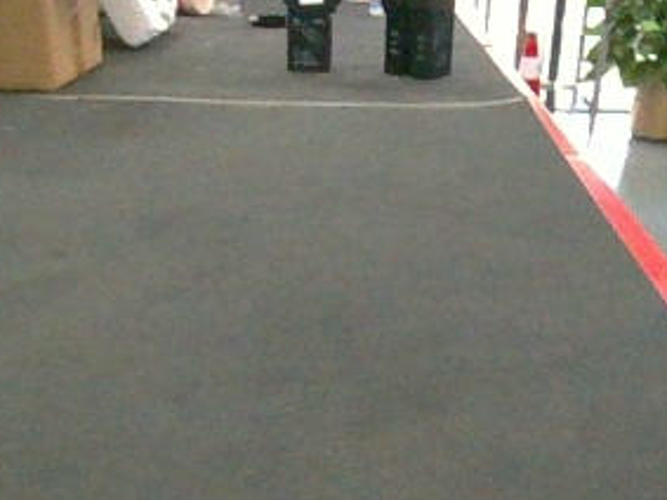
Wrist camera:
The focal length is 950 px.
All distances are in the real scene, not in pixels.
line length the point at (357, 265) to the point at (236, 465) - 33.4cm
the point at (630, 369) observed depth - 62.2cm
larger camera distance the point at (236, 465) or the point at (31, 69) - the point at (31, 69)
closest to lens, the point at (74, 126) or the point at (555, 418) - the point at (555, 418)
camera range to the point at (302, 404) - 56.8cm
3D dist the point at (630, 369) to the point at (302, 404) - 22.3cm
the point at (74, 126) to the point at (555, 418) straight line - 88.9cm
